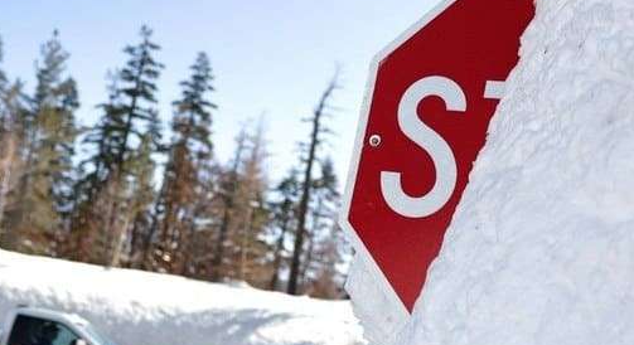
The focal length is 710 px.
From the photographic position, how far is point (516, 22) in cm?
181

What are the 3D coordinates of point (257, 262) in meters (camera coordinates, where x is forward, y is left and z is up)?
(42.44, 3.55, -5.40)

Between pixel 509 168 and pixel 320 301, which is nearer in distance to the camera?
pixel 509 168

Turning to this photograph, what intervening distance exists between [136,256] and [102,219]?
2.91 m

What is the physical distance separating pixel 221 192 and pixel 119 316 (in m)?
25.6

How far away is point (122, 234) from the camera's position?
27.5 m

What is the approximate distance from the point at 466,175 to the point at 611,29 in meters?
0.55

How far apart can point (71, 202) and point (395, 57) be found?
149 ft

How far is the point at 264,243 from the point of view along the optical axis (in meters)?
43.7

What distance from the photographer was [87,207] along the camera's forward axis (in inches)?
1497

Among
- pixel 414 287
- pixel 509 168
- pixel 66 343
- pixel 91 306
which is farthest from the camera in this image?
pixel 91 306

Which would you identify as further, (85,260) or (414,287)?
(85,260)

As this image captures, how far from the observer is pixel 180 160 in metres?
38.6

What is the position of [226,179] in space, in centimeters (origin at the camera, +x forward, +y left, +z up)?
(4337, 557, -42)

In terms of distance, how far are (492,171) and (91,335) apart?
338 inches

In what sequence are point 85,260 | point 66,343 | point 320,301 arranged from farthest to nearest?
point 85,260
point 320,301
point 66,343

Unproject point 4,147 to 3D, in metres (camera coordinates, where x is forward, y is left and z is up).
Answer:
(37.24, 16.48, 1.30)

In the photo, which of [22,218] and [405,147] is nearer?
[405,147]

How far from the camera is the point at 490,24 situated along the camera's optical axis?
71.6 inches

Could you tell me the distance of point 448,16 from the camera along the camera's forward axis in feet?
6.03

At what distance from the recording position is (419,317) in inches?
58.1

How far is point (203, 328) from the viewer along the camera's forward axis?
695 inches

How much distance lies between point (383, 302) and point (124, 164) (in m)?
33.9
